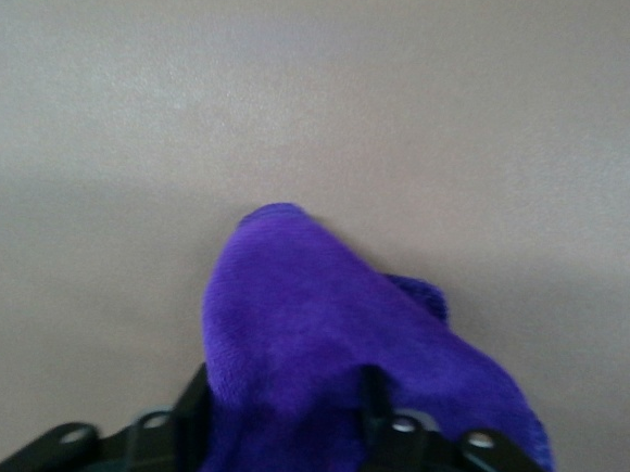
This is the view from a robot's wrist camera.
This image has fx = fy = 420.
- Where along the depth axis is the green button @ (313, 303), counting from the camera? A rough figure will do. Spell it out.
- not in the image
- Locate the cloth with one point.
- (306, 318)
